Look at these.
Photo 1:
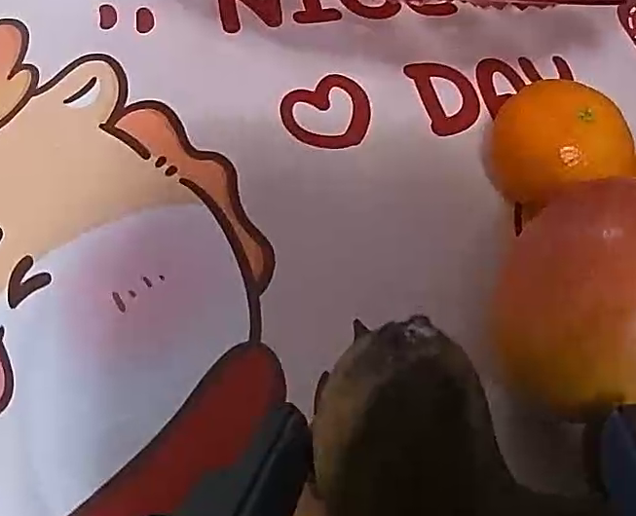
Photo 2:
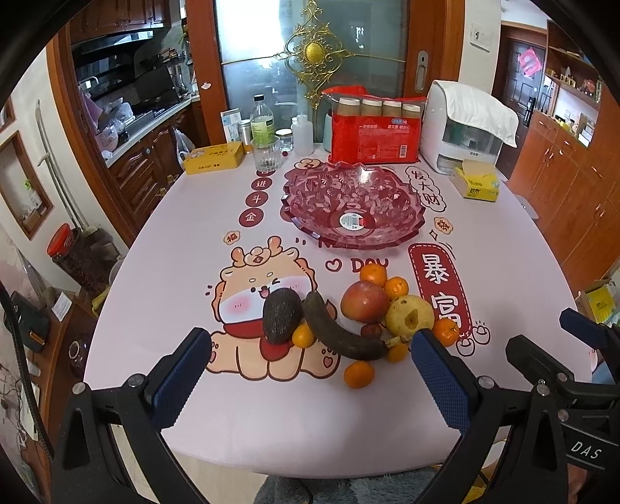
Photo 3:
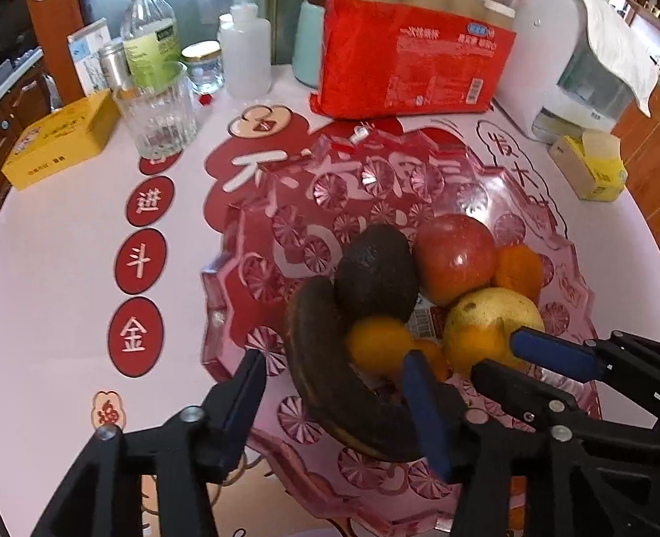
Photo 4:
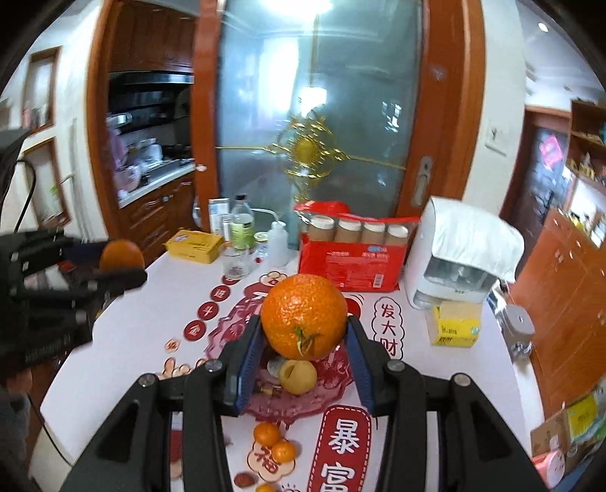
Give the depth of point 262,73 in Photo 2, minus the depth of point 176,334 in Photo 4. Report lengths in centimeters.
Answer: 12.0 centimetres
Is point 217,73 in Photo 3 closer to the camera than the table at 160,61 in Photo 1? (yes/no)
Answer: no
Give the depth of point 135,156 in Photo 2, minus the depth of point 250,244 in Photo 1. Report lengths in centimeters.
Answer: 96.1 centimetres
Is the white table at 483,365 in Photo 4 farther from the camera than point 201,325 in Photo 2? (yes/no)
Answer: yes
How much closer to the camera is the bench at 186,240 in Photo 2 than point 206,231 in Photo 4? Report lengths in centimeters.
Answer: 34.3 centimetres
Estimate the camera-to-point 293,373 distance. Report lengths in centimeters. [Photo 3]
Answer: 15.2 centimetres
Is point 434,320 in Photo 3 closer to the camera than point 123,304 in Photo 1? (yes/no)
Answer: no
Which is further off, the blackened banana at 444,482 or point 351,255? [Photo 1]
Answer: point 351,255
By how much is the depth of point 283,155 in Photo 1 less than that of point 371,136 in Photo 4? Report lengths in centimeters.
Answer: 38.2 centimetres
